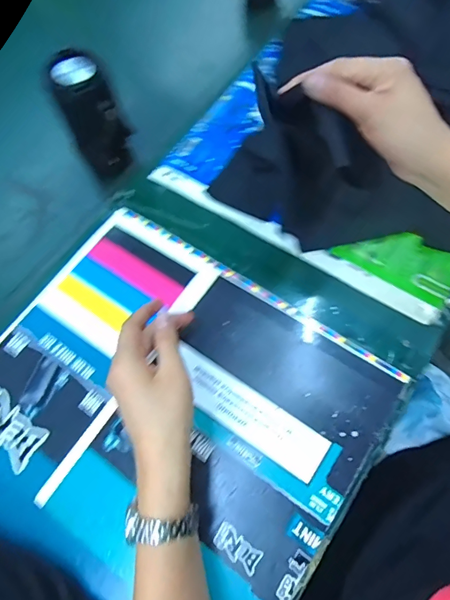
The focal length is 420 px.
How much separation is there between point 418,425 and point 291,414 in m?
0.186

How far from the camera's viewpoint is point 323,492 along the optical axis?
36.5 centimetres

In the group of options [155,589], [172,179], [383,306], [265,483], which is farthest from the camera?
[172,179]

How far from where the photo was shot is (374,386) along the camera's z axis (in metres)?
0.398

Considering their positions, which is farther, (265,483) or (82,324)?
(82,324)

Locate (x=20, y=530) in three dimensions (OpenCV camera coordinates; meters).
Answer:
(-0.175, 0.198, 0.359)

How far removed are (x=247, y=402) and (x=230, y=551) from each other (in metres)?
0.125

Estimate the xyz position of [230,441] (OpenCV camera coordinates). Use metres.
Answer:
(0.005, 0.132, 0.389)

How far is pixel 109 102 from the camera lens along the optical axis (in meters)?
0.445

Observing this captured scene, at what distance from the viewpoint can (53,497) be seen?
377mm

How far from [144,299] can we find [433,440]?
0.360 m

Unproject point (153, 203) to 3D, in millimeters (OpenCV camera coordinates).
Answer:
(-87, -117, 508)

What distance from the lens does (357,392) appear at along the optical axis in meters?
0.396

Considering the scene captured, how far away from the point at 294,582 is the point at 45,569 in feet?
0.670

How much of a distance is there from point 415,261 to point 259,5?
47.7cm

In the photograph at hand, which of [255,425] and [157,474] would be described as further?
[255,425]

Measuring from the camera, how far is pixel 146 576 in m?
0.295

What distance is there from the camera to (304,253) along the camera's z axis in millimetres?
463

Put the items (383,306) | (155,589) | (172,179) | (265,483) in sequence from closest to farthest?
(155,589), (265,483), (383,306), (172,179)

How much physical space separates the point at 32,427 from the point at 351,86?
0.421 metres

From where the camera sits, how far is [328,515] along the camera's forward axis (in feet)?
1.171

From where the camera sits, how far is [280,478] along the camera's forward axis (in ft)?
1.228
